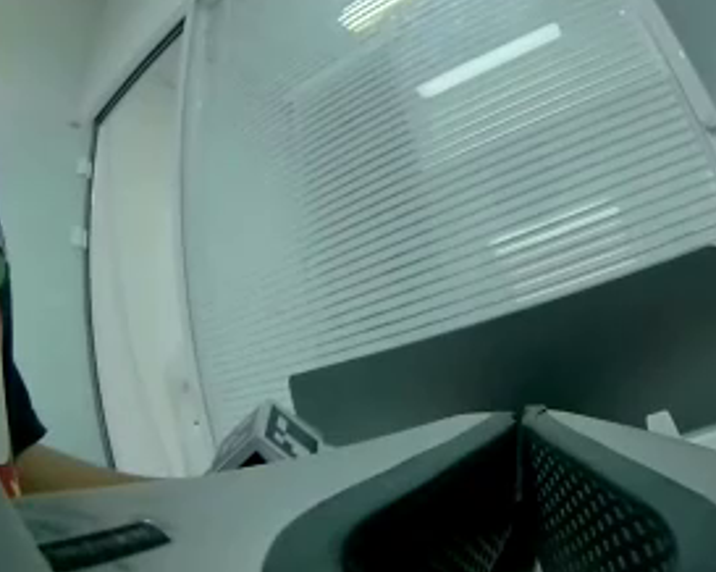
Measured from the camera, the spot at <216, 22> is 1206 millimeters away.
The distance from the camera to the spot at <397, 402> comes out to 660 millimeters.
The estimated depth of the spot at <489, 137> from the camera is 600 millimeters.
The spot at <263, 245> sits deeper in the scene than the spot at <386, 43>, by 185 millimeters.
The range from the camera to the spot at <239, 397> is 967 millimeters.
